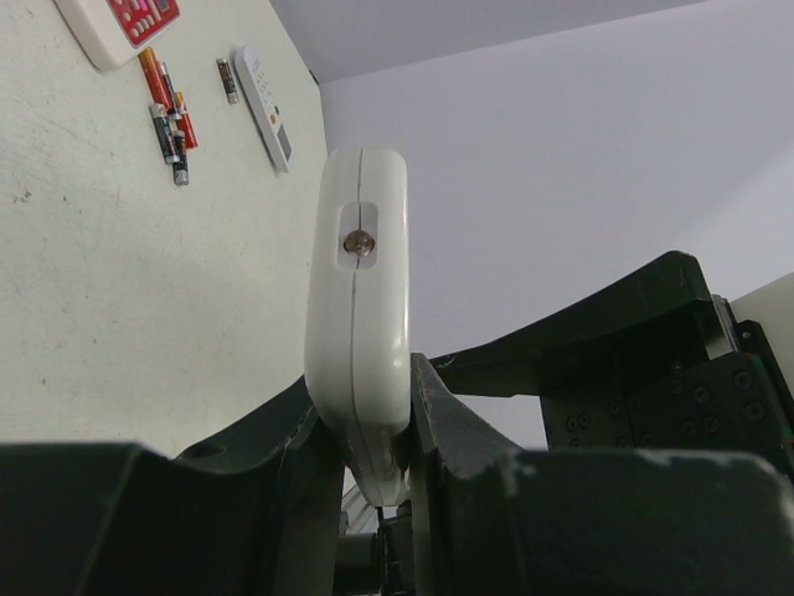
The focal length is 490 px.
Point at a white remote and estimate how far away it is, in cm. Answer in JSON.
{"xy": [266, 111], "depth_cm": 54.9}
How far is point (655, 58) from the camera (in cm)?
84.2
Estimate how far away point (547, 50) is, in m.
0.879
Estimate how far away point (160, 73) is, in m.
0.362
